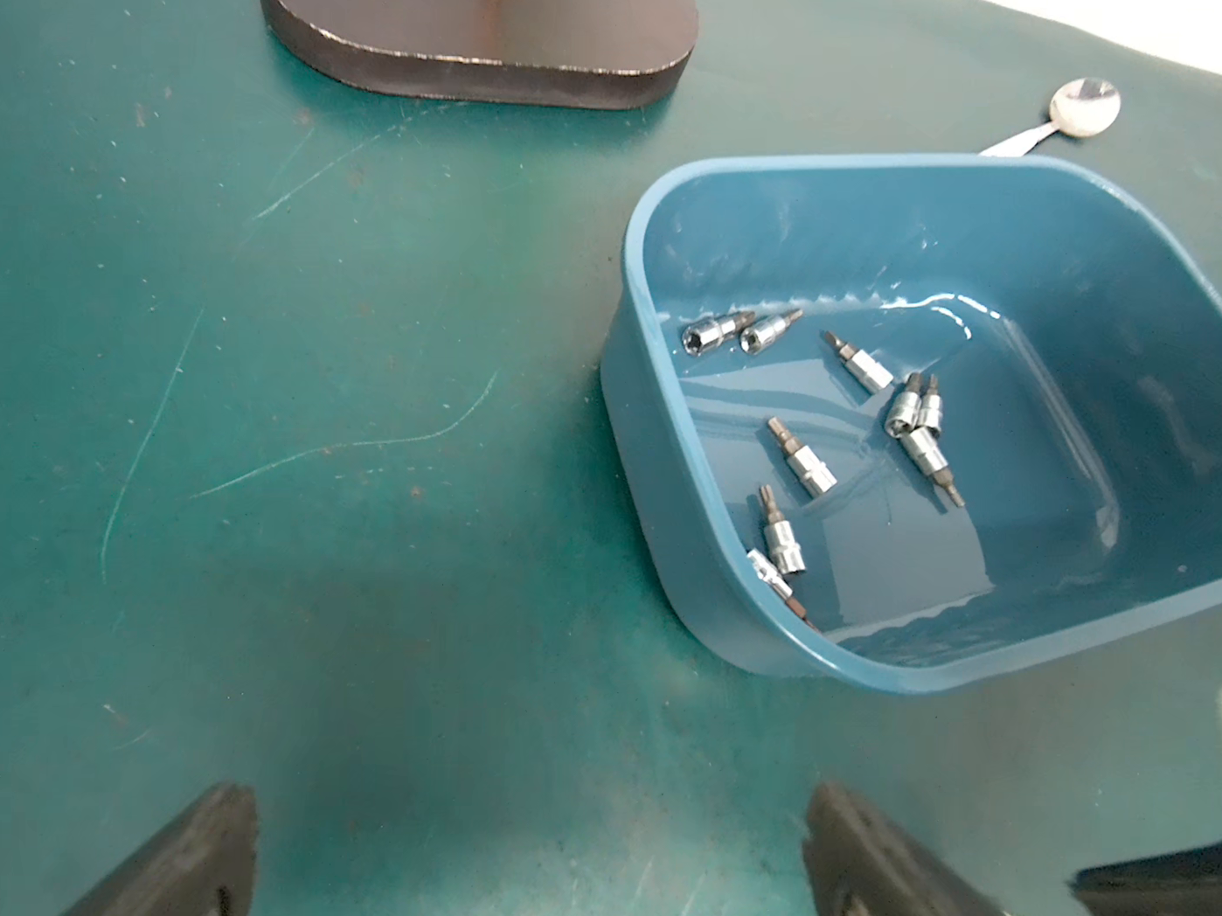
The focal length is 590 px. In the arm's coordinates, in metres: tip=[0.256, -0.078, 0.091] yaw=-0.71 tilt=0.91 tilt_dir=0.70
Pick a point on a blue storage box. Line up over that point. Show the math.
Blue storage box: pixel (1140, 463)
Going straight down, the gripper lands at: (477, 804)
Offset right in the image ≈ 0.266 m
Offset up in the image ≈ 0.115 m
Image right, in the arm's axes = (cos(yaw), sin(yaw)) = (cos(-0.71), sin(-0.71)) = (0.758, -0.652)
Image up, in the arm's axes = (-sin(yaw), cos(yaw)) = (0.652, 0.758)
Move = offset right * image right + offset up * image up = 0.266 * (0.758, -0.652) + 0.115 * (0.652, 0.758) = (0.277, -0.086) m
New position = tip + move = (0.256, -0.078) + (0.277, -0.086) = (0.533, -0.164) m
Length of the move = sqrt(0.277^2 + (-0.086)^2) = 0.290 m
Already lined up (within 0.02 m)? 0.290 >= 0.02, so no
